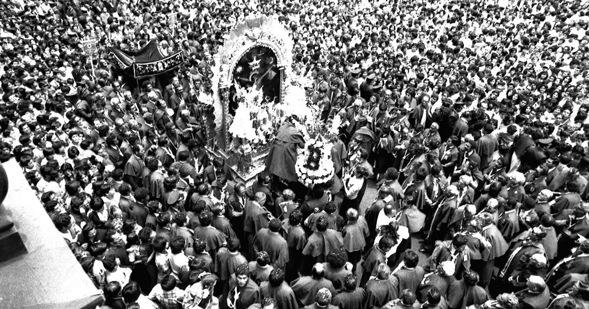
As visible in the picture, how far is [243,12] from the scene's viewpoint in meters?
19.5

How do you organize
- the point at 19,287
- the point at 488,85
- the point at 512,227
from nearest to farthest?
the point at 19,287 → the point at 512,227 → the point at 488,85

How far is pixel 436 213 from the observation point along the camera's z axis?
8.44 meters

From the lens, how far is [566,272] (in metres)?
6.89

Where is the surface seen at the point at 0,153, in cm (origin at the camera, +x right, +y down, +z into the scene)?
(-533, -1, 758)

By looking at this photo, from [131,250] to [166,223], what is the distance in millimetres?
694

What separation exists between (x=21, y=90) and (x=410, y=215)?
10.6 m

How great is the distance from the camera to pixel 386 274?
6.11 m

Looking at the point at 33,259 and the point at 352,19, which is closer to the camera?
the point at 33,259

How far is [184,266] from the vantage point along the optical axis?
20.3ft

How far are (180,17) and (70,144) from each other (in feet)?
35.9

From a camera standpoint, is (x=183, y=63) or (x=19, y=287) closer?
(x=19, y=287)

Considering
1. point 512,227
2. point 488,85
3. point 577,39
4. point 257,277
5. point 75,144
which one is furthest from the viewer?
point 577,39

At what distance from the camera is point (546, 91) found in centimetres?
1296

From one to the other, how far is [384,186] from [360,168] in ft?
1.94

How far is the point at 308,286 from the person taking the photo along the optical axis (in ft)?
20.2

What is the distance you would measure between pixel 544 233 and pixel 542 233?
5 cm

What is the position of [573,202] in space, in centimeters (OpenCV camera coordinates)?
(543, 93, 813)

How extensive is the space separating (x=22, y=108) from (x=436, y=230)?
1024 cm

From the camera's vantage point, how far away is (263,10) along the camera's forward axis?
19.7 m

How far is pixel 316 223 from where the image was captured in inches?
279

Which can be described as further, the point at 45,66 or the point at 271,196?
the point at 45,66

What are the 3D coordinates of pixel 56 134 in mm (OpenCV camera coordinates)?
(-5390, -450, 9461)
